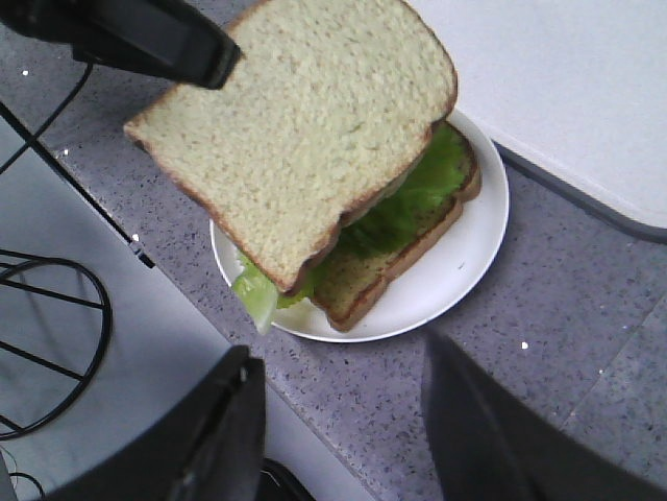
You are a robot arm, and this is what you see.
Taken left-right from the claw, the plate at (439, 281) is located six centimetres to the right.
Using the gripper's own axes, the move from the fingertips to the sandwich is one centimetre to the left, two centimetres up and fifteen centimetres forward.
